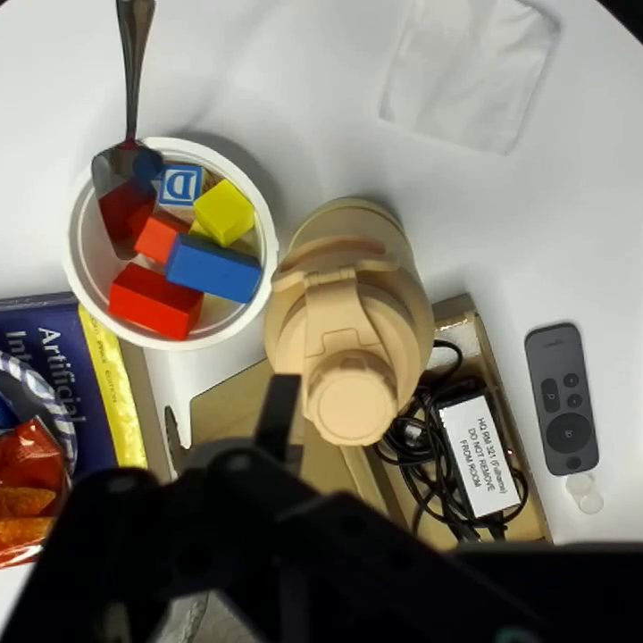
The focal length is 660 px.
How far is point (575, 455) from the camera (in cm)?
57.8
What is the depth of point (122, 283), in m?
0.463
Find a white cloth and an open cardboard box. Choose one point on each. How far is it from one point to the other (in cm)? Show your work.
White cloth: pixel (468, 76), depth ≈ 47.5 cm
Open cardboard box: pixel (488, 356), depth ≈ 53.3 cm
Gap in the image plane ≈ 20.8 cm
Depth gap = 53.3 − 47.5 = 5.8 cm
Distance = √(gap in the image plane² + depth gap²) = √(20.8² + 5.8²) = 21.6 cm
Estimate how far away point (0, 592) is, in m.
0.633
